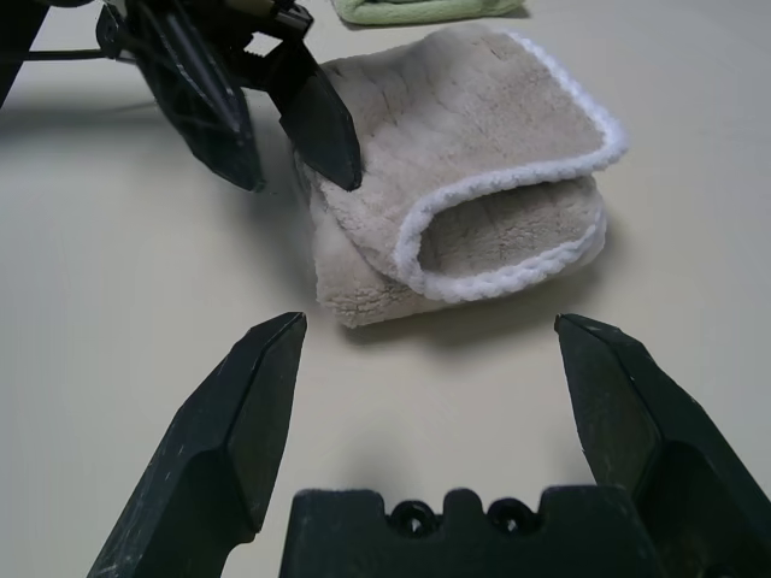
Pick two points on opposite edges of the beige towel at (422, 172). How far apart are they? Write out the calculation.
True span ≈ 14.3 cm
Opposite edges: (308, 197), (621, 131)
Span in the image = sqrt((621 - 308)^2 + (197 - 131)^2) = 320 px
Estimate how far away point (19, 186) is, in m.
0.255
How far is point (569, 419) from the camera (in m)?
0.178
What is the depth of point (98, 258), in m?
0.222
